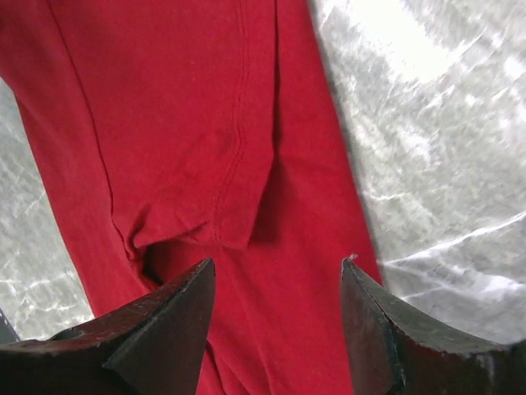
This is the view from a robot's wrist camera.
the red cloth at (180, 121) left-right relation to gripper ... left
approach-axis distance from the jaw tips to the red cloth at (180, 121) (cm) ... 10.9
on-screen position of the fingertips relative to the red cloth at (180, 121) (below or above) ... below
